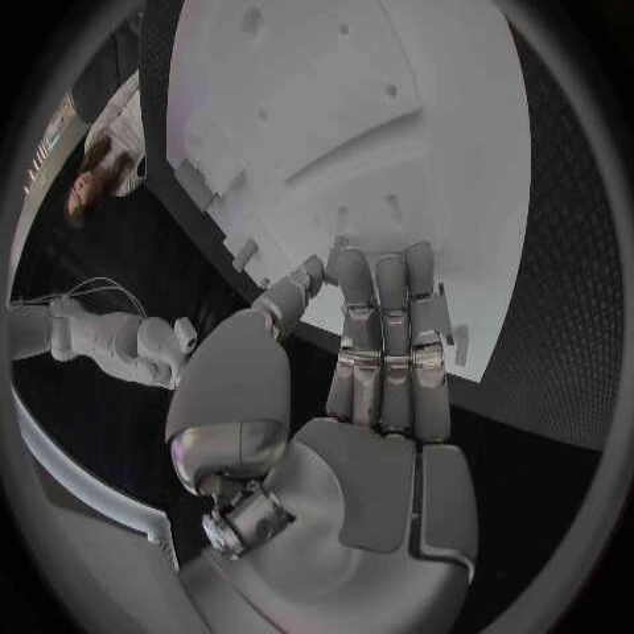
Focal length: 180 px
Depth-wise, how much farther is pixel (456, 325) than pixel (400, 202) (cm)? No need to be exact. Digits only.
5
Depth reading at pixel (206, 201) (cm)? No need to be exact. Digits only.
18
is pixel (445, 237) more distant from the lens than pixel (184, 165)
Nope.
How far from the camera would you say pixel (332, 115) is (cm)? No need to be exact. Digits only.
7
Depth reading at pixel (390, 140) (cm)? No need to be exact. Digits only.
7
